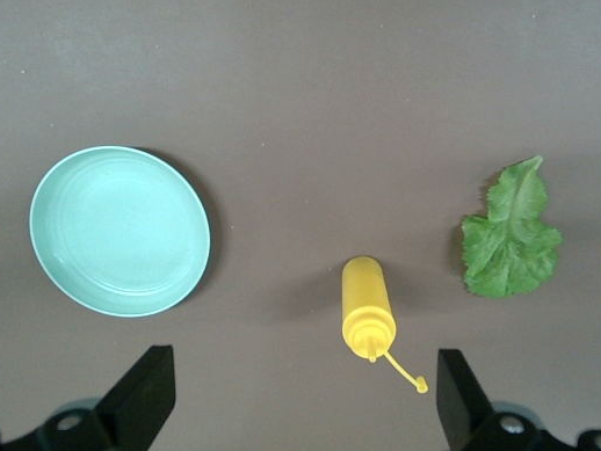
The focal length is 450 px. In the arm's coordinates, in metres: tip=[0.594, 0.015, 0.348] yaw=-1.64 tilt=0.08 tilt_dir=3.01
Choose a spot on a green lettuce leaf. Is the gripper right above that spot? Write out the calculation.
Green lettuce leaf: at (511, 256)
Where the gripper would land: (327, 187)
Gap right in the picture ≈ 0.210 m
Gap up in the picture ≈ -0.082 m
Picture right, in the arm's axes = (cos(yaw), sin(yaw)) = (cos(-1.64), sin(-1.64)) = (-0.069, -0.998)
Picture up, in the arm's axes = (-sin(yaw), cos(yaw)) = (0.998, -0.069)
Move = gap right * picture right + gap up * picture up = 0.210 * (-0.069, -0.998) + (-0.082) * (0.998, -0.069) = (-0.096, -0.204) m
Target = tip + move = (0.594, 0.015) + (-0.096, -0.204) = (0.498, -0.189) m
Length of the move = sqrt((-0.096)^2 + (-0.204)^2) = 0.225 m
Lined up (within 0.02 m)? 0.225 >= 0.02, so no
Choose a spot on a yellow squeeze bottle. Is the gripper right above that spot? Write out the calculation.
Yellow squeeze bottle: at (368, 324)
Where the gripper would land: (327, 187)
Gap right in the picture ≈ 0.035 m
Gap up in the picture ≈ -0.091 m
Picture right, in the arm's axes = (cos(yaw), sin(yaw)) = (cos(-1.64), sin(-1.64)) = (-0.069, -0.998)
Picture up, in the arm's axes = (-sin(yaw), cos(yaw)) = (0.998, -0.069)
Move = gap right * picture right + gap up * picture up = 0.035 * (-0.069, -0.998) + (-0.091) * (0.998, -0.069) = (-0.093, -0.029) m
Target = tip + move = (0.594, 0.015) + (-0.093, -0.029) = (0.501, -0.014) m
Length of the move = sqrt((-0.093)^2 + (-0.029)^2) = 0.097 m
Lined up (within 0.02 m)? 0.097 >= 0.02, so no
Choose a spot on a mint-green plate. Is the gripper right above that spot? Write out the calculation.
Mint-green plate: at (118, 223)
Where the gripper would land: (327, 187)
Gap right in the picture ≈ -0.240 m
Gap up in the picture ≈ -0.038 m
Picture right, in the arm's axes = (cos(yaw), sin(yaw)) = (cos(-1.64), sin(-1.64)) = (-0.069, -0.998)
Picture up, in the arm's axes = (-sin(yaw), cos(yaw)) = (0.998, -0.069)
Move = gap right * picture right + gap up * picture up = -0.240 * (-0.069, -0.998) + (-0.038) * (0.998, -0.069) = (-0.021, 0.242) m
Target = tip + move = (0.594, 0.015) + (-0.021, 0.242) = (0.573, 0.257) m
Length of the move = sqrt((-0.021)^2 + 0.242^2) = 0.243 m
Lined up (within 0.02 m)? 0.243 >= 0.02, so no
